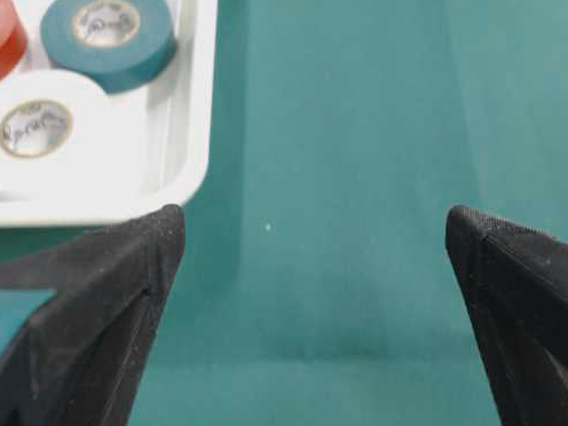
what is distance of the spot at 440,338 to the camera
approximately 32cm
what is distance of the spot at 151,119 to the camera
approximately 39cm
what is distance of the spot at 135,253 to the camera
approximately 13cm
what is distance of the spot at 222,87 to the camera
approximately 40cm
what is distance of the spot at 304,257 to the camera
approximately 34cm
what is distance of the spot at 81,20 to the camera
approximately 40cm
